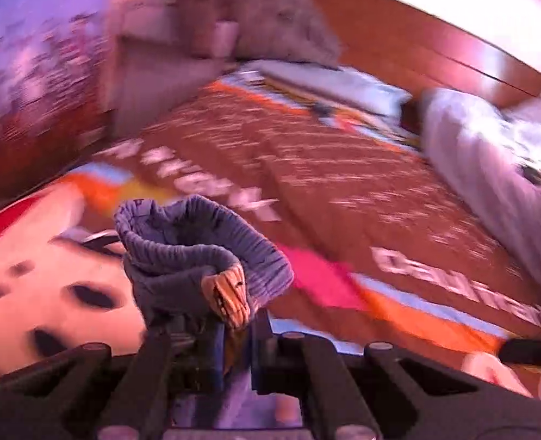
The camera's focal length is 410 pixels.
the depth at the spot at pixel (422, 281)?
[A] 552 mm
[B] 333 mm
A
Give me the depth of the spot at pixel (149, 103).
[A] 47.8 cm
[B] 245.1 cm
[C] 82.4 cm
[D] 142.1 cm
D
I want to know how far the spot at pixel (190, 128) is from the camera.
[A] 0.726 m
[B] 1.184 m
A
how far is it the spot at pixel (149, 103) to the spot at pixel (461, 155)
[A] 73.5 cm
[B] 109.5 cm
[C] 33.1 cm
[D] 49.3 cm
B
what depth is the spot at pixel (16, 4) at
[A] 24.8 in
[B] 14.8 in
A
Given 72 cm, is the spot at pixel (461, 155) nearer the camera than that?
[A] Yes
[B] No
B
